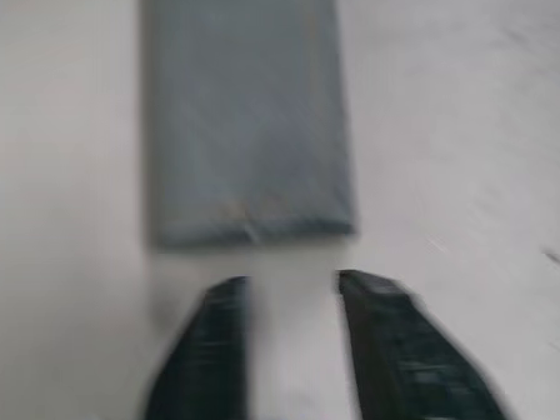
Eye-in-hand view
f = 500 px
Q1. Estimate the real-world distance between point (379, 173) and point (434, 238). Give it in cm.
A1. 2.7 cm

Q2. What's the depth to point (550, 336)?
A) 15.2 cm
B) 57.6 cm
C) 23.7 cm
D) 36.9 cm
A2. A

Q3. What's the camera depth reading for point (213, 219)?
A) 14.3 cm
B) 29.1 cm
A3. A

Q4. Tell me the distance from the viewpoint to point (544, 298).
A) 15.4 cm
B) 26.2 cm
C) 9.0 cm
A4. A

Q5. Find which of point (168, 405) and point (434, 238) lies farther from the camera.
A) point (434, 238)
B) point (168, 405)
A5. A

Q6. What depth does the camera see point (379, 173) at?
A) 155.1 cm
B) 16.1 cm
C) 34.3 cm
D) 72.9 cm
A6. B

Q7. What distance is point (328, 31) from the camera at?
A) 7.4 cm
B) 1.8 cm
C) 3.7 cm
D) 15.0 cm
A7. D

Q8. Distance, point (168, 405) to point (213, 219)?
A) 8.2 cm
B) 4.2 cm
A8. A

